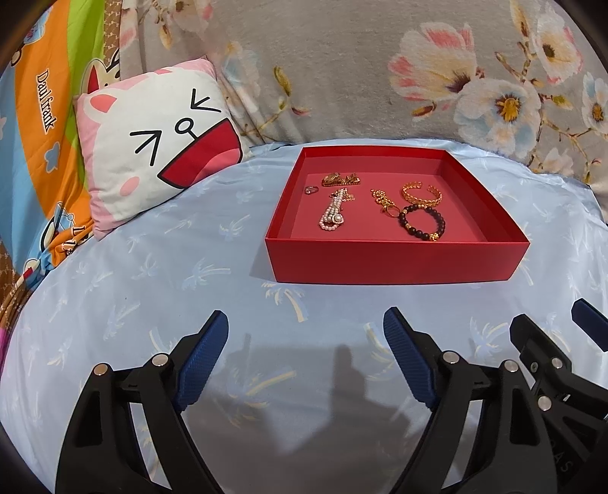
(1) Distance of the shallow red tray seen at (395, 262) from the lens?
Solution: The depth is 172 mm.
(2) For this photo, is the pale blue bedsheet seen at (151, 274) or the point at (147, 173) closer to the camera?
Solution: The pale blue bedsheet seen at (151, 274) sits closer.
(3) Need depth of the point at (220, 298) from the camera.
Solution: 194 mm, roughly.
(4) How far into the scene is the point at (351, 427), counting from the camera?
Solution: 105 mm from the camera.
